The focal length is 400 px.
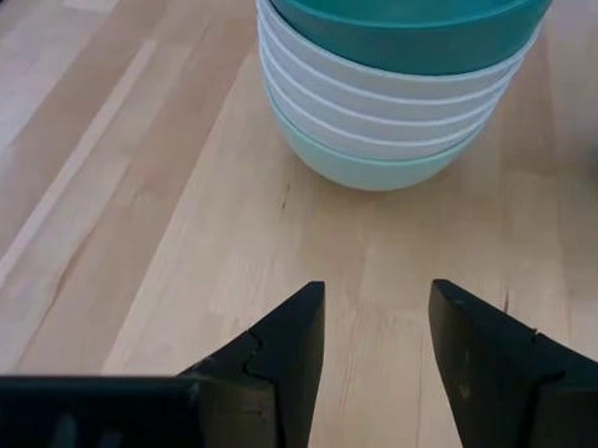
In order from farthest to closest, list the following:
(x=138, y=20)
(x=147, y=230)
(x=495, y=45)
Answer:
(x=138, y=20)
(x=147, y=230)
(x=495, y=45)

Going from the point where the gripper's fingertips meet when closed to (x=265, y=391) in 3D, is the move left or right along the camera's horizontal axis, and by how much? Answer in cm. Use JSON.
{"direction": "left", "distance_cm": 2.6}

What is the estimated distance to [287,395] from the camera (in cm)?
6.4

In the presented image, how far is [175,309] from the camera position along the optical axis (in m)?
0.27

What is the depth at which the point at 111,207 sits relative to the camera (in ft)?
1.01

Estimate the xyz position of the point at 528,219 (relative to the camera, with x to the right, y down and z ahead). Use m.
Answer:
(0.178, -0.003, 0.295)

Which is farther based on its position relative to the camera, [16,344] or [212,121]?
[212,121]

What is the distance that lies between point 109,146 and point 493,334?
1.093ft

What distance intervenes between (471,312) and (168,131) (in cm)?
31.3

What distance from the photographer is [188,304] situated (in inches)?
10.69

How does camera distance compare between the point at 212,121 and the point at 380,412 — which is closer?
the point at 380,412

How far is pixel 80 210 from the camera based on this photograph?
0.31m

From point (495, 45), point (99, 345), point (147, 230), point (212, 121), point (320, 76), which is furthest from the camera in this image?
point (212, 121)

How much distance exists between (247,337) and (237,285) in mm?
208

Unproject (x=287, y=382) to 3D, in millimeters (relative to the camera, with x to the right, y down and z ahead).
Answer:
(-2, 25, 64)

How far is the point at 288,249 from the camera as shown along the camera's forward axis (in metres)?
0.29

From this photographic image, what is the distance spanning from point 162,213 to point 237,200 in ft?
0.18

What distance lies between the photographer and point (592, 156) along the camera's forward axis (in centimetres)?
32.3

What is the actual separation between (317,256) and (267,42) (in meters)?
0.14

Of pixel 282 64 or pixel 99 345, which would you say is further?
pixel 99 345

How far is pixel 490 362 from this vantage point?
0.07 m

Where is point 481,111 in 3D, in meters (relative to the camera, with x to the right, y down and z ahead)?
(0.099, -0.061, 0.209)

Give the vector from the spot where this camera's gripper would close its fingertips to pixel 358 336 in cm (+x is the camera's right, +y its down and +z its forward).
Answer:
(1.7, 5.3, 14.9)

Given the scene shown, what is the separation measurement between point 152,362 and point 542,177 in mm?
321

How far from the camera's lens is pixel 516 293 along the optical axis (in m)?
0.27

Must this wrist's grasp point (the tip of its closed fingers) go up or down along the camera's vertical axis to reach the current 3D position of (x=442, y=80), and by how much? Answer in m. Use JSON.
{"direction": "up", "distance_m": 0.085}

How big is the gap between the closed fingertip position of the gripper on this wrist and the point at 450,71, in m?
0.12
